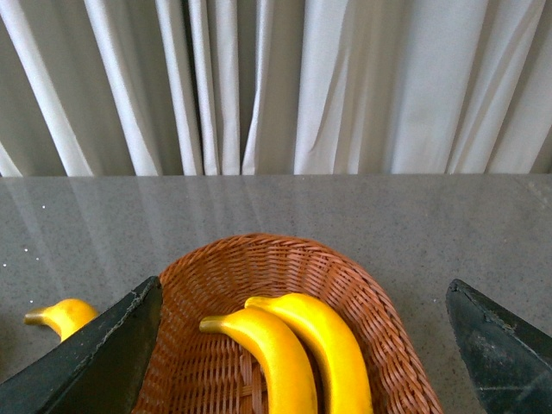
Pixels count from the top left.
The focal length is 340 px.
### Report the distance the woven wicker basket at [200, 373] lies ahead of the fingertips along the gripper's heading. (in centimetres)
12.2 centimetres

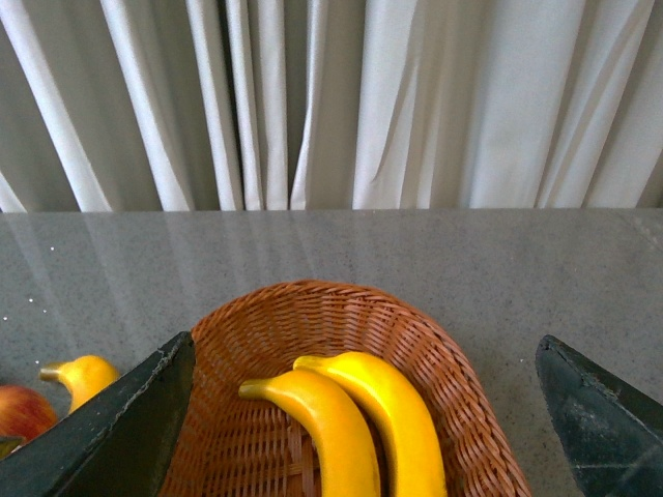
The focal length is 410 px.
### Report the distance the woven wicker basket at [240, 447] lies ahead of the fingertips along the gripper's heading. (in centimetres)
12.2 centimetres

